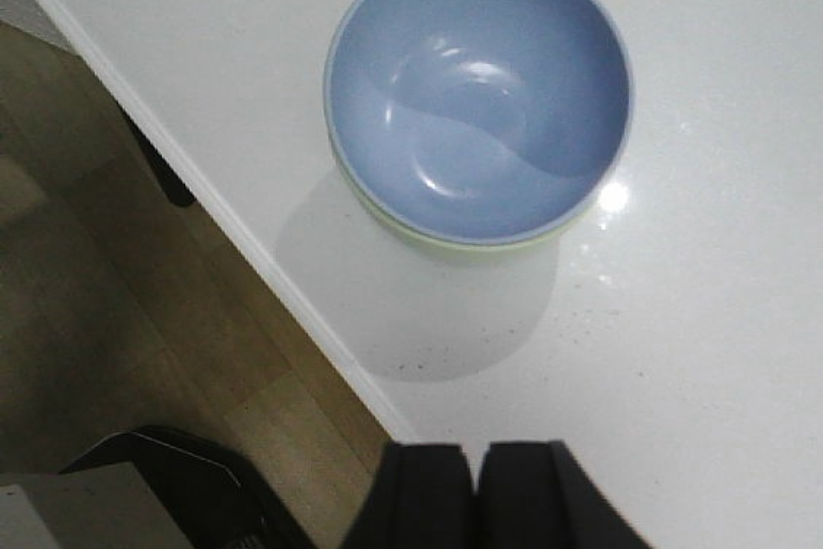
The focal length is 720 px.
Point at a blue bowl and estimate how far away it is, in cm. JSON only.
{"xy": [477, 82], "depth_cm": 36.7}
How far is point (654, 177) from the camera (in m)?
0.390
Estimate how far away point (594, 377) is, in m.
0.348
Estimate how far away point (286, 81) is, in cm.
39.6
